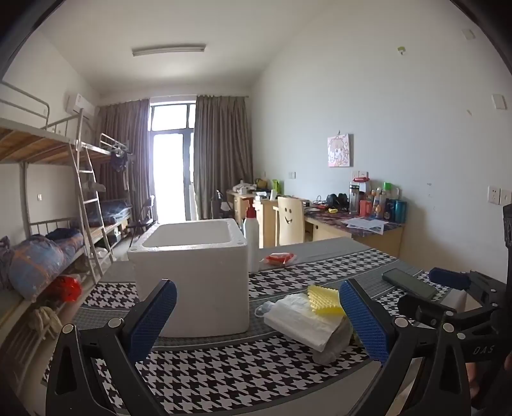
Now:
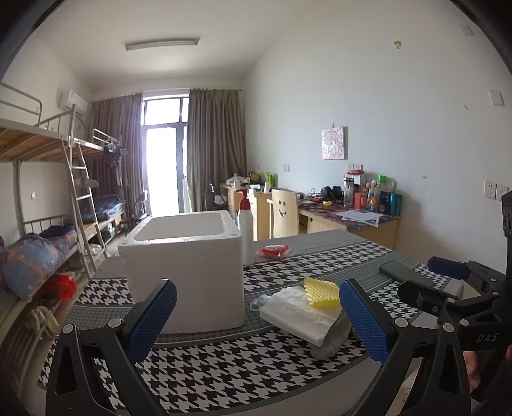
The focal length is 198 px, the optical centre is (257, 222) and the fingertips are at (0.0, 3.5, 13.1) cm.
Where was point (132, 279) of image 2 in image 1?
[140, 284]
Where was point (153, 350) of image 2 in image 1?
[159, 353]
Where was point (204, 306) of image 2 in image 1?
[210, 311]
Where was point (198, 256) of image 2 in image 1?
[205, 262]
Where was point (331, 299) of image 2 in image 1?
[333, 306]
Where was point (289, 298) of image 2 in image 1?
[292, 304]
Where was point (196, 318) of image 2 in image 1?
[202, 323]
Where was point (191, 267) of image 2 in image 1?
[198, 273]
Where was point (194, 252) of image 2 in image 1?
[200, 260]
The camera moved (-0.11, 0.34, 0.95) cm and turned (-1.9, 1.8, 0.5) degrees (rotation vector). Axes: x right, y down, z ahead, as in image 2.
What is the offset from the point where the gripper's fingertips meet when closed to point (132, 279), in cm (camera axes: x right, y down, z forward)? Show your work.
Match in image 1: (140, 284)
Lens distortion: too large to triangulate
Depth: about 21.9 cm
Right of the camera: about -16.8 cm
Down from the camera: about 7.7 cm
From the fingertips = (right, down, depth) - fingertips = (-16.8, 7.7, 21.9) - (0.0, 3.5, 13.1) = (-16.8, 4.2, 8.8) cm
Would the fingertips close on that exact spot? no
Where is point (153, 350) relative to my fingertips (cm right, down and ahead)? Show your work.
Match in image 1: (159, 353)
Lens distortion: too large to triangulate
Depth: about 21.7 cm
Right of the camera: about -15.4 cm
Down from the camera: about 18.9 cm
From the fingertips = (right, down, depth) - fingertips = (-15.4, 18.9, 21.7) - (0.0, 3.5, 13.1) = (-15.4, 15.4, 8.6) cm
Would the fingertips close on that exact spot? no
